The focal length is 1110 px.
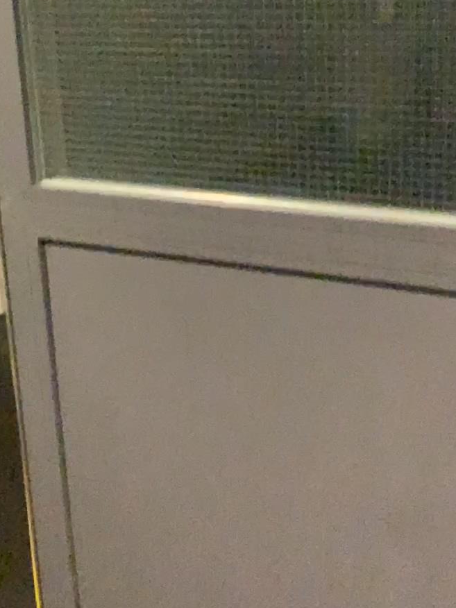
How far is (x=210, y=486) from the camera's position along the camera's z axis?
1620mm

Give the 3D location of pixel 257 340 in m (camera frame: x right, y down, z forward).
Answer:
(0.04, 0.05, 1.50)

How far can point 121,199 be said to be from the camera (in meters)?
1.50

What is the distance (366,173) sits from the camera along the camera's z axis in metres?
1.37

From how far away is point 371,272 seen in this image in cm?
139

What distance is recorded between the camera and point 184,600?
1.73 metres

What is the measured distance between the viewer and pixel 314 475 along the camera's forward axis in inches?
60.8

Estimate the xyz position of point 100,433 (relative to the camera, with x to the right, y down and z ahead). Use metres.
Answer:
(-0.19, 0.19, 1.67)

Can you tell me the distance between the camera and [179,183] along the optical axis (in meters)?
1.48

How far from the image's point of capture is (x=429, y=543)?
151cm

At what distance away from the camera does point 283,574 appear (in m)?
1.63

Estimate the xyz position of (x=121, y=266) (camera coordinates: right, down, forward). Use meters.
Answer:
(-0.15, -0.05, 1.54)
